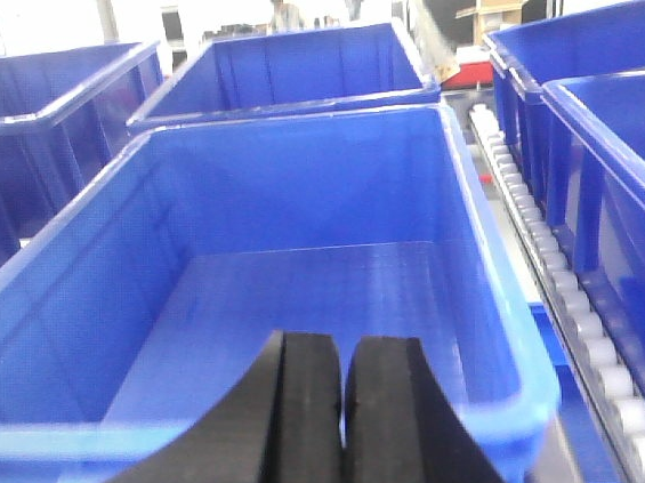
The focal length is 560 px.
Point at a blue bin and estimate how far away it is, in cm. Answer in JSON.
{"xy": [359, 67], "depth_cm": 100.8}
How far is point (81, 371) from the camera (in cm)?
43.2
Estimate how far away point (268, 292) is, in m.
0.590
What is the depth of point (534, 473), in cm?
36.3
